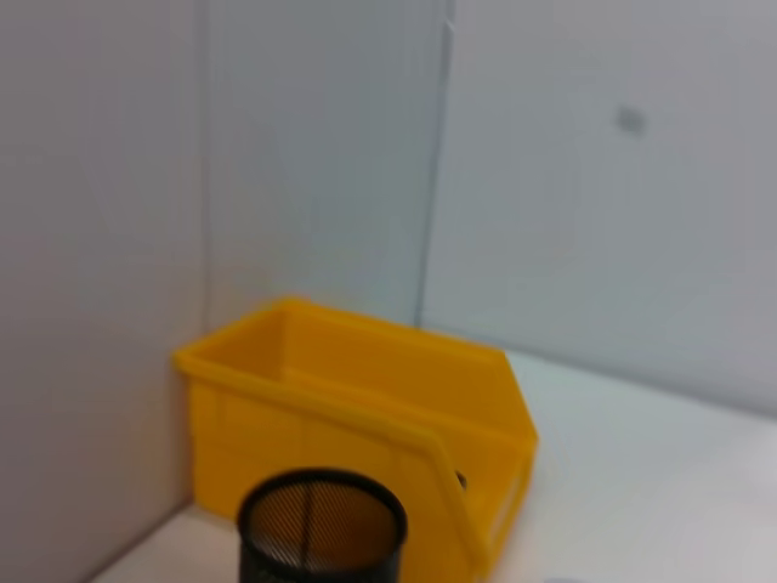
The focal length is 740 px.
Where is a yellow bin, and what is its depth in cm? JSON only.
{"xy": [459, 406], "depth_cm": 54.8}
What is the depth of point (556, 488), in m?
0.598
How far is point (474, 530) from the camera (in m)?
0.422
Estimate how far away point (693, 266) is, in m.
0.766
